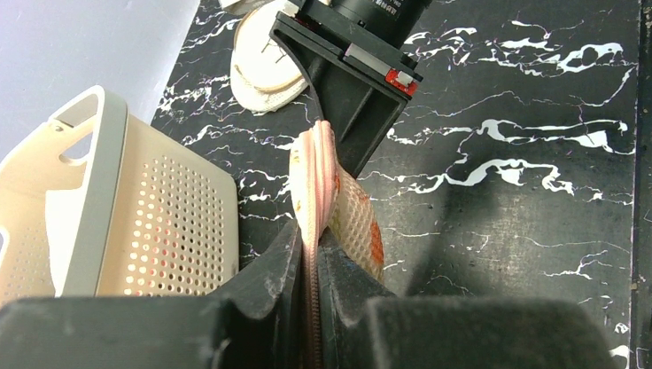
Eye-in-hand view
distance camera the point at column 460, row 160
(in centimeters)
34.4 centimetres
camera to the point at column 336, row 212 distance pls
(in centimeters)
13.5 centimetres
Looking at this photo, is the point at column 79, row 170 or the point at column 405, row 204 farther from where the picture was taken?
the point at column 79, row 170
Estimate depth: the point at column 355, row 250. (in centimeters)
14.2 centimetres
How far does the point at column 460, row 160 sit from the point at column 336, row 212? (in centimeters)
24.1 centimetres
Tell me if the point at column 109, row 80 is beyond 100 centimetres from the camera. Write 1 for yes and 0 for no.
0
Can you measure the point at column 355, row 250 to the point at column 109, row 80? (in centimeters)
69.2 centimetres
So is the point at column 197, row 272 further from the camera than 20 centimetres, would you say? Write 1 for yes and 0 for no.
1
